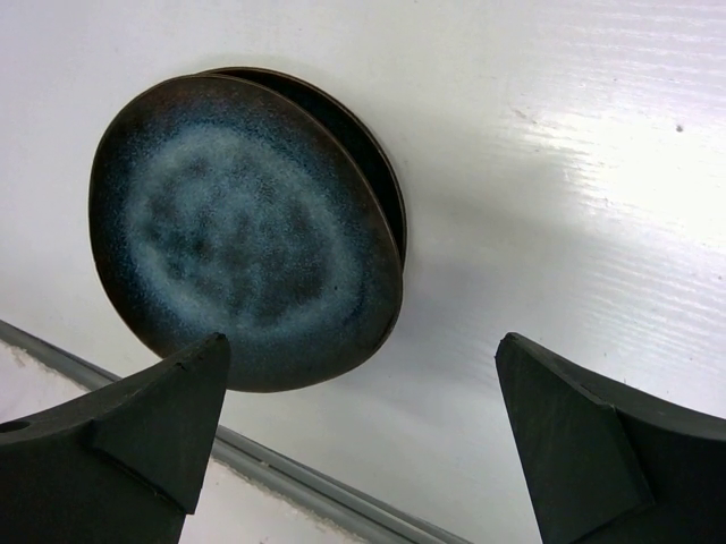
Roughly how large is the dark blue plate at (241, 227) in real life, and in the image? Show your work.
True size ≈ 17.5 cm
Edge pixels: (160, 84), (310, 383)
Size in the image = sqrt((310 - 160)^2 + (383 - 84)^2) = 335 px
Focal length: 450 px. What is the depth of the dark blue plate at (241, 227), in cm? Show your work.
Depth = focal length * true size / size in the image = 450 * 17.5 / 335 = 23.5 cm
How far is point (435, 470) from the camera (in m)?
0.255
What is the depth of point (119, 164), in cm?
25.8
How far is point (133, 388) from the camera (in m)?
0.095
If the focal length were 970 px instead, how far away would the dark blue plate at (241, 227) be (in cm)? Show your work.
Depth = focal length * true size / size in the image = 970 * 17.5 / 335 = 50.7 cm
